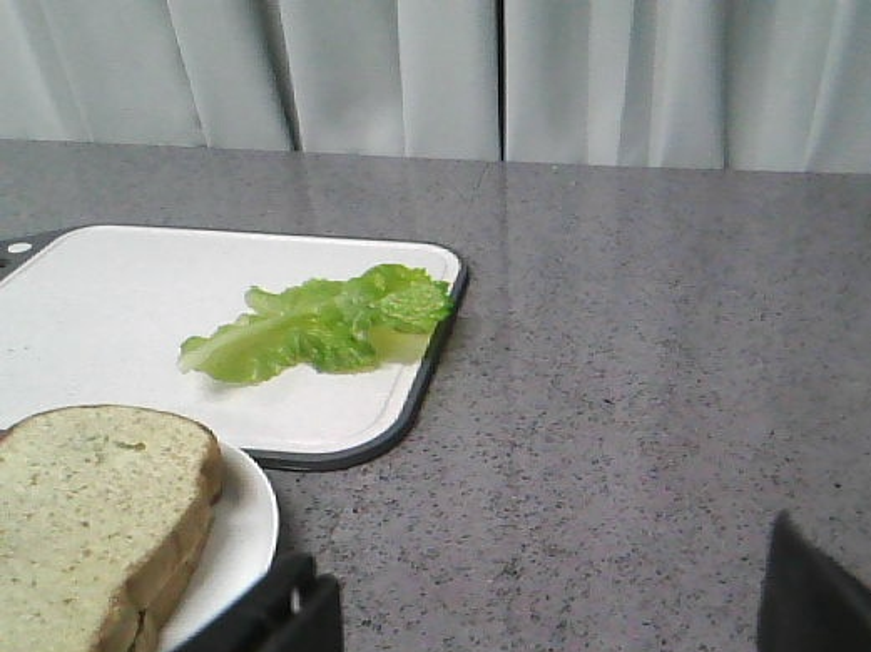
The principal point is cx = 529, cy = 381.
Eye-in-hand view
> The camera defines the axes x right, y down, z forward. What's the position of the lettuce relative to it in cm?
(-11.0, -3.2, 47.9)
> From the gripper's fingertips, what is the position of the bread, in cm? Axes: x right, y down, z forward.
(-17.8, 1.3, 22.9)
